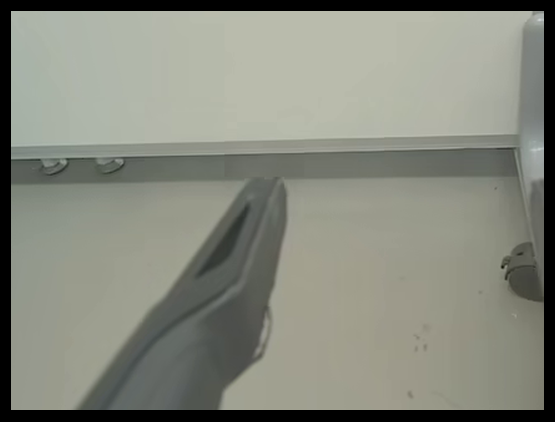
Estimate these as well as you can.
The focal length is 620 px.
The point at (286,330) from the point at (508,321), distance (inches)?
9.1
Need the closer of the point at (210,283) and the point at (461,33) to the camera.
point at (210,283)
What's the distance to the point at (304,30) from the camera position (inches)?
26.7
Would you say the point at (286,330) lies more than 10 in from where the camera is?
Yes
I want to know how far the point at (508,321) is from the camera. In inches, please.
24.0
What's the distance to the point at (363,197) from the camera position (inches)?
31.2
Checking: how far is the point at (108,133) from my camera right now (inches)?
33.1
